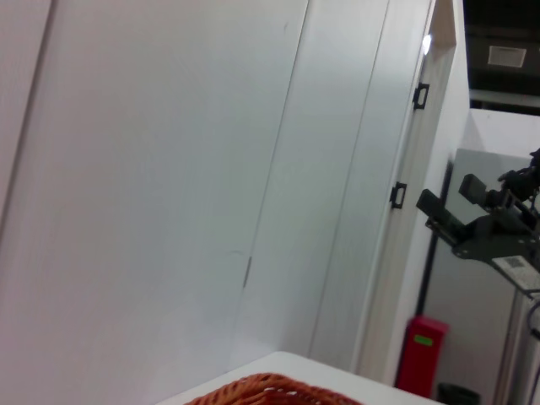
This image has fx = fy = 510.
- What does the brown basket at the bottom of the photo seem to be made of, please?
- It seems to be made of woven wicker or a similar woven material.
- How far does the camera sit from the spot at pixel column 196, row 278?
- approx. 0.550 m
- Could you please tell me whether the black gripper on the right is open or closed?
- It looks open.
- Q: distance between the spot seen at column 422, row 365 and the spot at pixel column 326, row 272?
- approx. 0.776 m
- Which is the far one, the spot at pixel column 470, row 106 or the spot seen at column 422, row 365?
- the spot at pixel column 470, row 106
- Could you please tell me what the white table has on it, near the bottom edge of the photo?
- A brown woven basket.
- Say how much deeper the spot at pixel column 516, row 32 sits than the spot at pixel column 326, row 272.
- approx. 1.322 m
